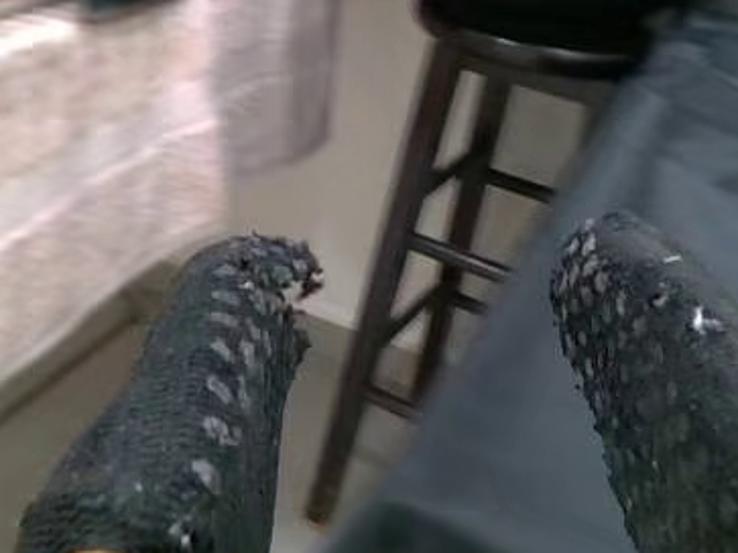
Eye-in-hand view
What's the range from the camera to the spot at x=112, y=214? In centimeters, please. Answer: Around 61.3 centimeters.
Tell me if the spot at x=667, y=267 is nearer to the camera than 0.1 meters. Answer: yes
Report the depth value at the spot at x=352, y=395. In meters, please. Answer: It's 0.999 meters away.
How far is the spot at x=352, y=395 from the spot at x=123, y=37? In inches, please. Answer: About 22.0 inches.
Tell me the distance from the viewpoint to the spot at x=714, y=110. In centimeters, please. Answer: Somewhere near 45.4 centimeters.
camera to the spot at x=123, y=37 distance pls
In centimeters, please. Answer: The spot at x=123, y=37 sits about 55.9 centimeters away.
